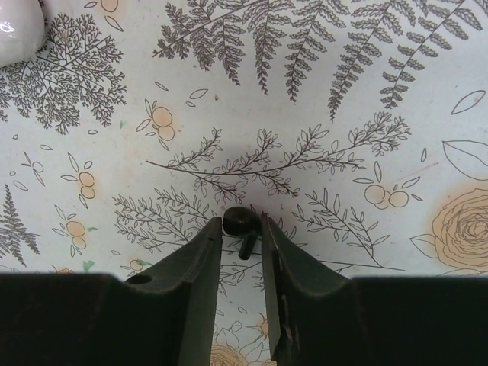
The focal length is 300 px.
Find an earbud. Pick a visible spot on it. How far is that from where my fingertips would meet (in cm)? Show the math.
Where the fingertips would meet: at (241, 225), depth ≈ 14.9 cm
Earbud: at (241, 221), depth ≈ 14.7 cm
Forward = object depth - fingertip depth = 14.7 - 14.9 = -0.2 cm
Right of the fingertips ≈ 0.0 cm
Down from the fingertips ≈ -0.2 cm
Distance = √(forward² + right² + down²) = √((-0.2)² + 0.0² + (-0.2)²) = 0.3 cm
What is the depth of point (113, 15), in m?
0.130
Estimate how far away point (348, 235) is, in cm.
14.5
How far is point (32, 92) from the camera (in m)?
0.153
